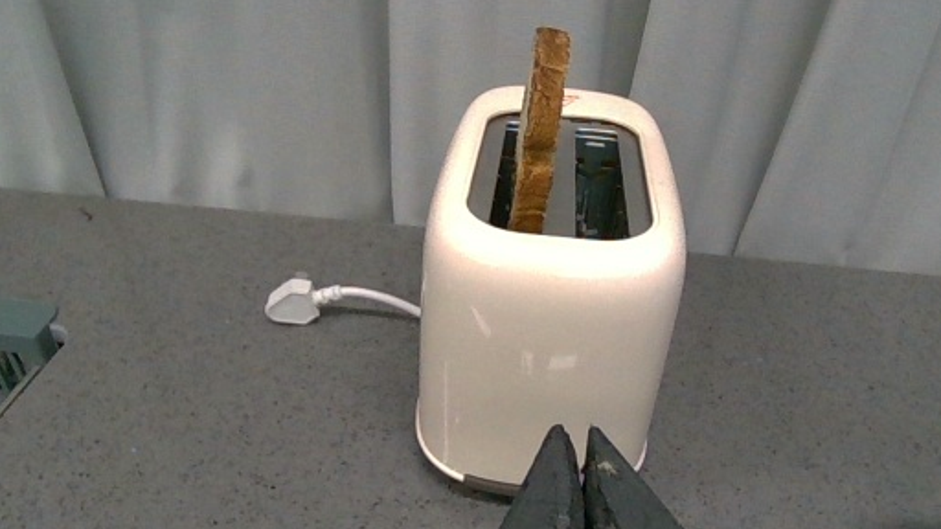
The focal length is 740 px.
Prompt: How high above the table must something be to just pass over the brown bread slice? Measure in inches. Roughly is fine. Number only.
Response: 9

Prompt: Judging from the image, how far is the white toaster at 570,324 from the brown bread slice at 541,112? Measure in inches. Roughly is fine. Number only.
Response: 4

